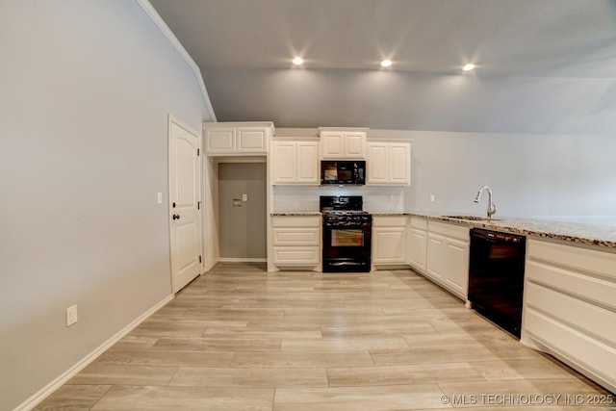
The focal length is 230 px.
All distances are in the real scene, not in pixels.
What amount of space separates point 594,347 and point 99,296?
11.0ft

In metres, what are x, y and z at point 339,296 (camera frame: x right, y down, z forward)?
(0.37, 1.08, 2.76)

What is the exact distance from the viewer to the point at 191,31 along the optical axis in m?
2.61

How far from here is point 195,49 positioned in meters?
2.93

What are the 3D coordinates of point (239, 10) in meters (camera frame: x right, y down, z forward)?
(-0.70, -1.98, 2.36)

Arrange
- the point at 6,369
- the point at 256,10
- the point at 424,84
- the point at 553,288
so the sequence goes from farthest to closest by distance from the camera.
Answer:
1. the point at 424,84
2. the point at 256,10
3. the point at 553,288
4. the point at 6,369

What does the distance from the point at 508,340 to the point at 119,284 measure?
327 cm

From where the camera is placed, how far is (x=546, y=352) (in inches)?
69.2

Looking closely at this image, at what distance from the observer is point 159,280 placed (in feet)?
8.23

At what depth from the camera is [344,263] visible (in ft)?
11.9

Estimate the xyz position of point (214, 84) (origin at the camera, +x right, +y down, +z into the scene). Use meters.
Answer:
(-1.42, -1.83, 3.52)

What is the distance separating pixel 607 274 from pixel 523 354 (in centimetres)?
82

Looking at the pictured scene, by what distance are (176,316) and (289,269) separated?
1.74m

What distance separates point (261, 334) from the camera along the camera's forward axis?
1995 millimetres

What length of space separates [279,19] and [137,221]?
2516 millimetres

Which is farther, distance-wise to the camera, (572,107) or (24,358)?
(572,107)

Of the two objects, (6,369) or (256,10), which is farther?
(256,10)

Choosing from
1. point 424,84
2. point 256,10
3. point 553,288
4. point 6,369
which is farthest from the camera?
point 424,84

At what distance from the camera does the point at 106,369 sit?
5.27 feet

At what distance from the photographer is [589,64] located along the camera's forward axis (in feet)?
10.8

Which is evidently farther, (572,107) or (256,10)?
(572,107)

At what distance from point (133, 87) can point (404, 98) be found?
3.68 meters

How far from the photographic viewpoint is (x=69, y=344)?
1.55m
